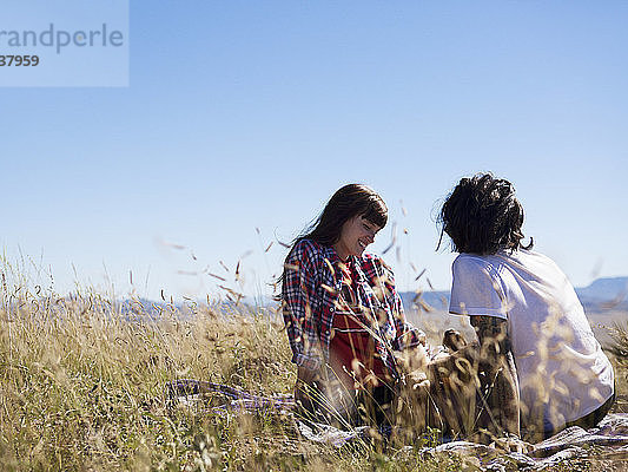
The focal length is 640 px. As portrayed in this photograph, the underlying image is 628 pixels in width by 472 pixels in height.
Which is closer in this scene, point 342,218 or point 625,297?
point 625,297

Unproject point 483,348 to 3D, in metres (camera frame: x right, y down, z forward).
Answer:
(0.76, 0.50, 2.86)

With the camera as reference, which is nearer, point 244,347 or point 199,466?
point 199,466

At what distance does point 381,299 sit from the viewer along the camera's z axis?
3.70 metres

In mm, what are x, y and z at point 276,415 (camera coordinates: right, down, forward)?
(-184, 876, 3097)

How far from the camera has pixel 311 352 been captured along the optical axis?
329 cm

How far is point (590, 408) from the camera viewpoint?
3290 mm

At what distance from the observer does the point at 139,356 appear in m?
4.29

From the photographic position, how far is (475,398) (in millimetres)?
2940

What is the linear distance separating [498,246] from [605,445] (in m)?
1.09

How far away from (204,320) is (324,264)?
2.31 m

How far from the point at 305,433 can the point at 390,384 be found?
1.91 ft

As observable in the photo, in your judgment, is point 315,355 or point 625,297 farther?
point 315,355

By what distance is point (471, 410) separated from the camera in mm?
2707

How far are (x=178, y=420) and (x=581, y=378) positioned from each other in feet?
6.41

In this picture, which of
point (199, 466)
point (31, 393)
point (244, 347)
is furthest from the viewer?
point (244, 347)

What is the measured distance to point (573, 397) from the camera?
128 inches

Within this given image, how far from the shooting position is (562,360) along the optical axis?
10.3ft

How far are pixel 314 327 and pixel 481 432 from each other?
0.97m

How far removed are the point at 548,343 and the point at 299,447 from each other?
1.32 meters

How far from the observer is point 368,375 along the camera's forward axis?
10.1ft

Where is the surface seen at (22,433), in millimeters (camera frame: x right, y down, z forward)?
(-1387, 941, 3012)

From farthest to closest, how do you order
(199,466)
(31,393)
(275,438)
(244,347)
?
(244,347), (31,393), (275,438), (199,466)
